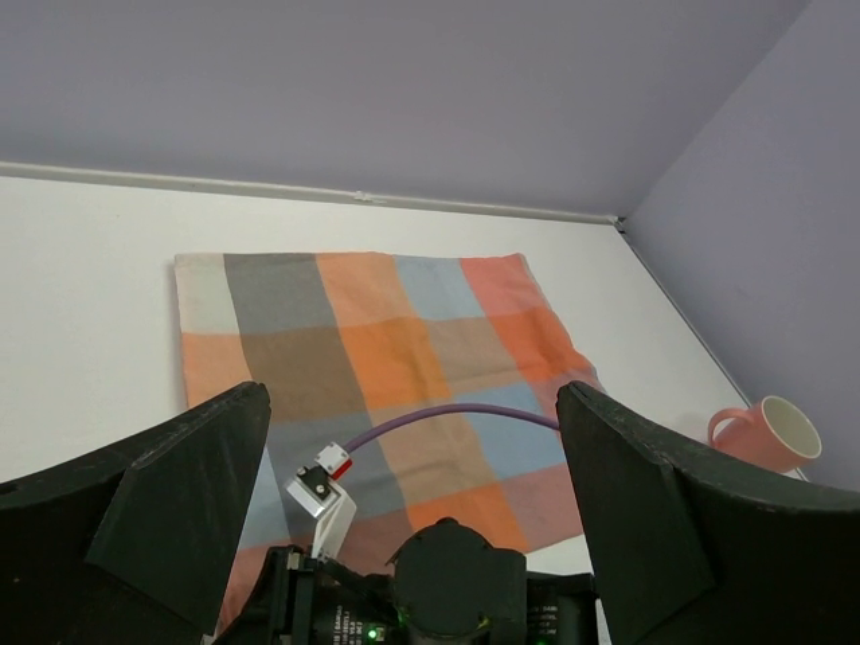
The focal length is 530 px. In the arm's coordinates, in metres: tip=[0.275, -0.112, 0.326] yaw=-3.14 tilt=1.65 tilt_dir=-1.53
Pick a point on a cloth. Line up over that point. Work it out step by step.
Cloth: pixel (356, 339)
Going straight down, the gripper lands at: (275, 621)
Error right in the image ~ 0.035 m
Error up in the image ~ 0.290 m
Image right, in the arm's axes = (cos(yaw), sin(yaw)) = (cos(-3.14), sin(-3.14)) = (-1.000, -0.002)
Image up, in the arm's axes = (-sin(yaw), cos(yaw)) = (0.002, -1.000)
Move = error right * image right + error up * image up = 0.035 * (-1.000, -0.002) + 0.290 * (0.002, -1.000) = (-0.034, -0.290) m
Target = tip + move = (0.275, -0.112) + (-0.034, -0.290) = (0.241, -0.402) m
Distance to move = sqrt((-0.034)**2 + (-0.290)**2) = 0.292 m
Lined up before the move (within 0.02 m)? 0.292 >= 0.02, so no
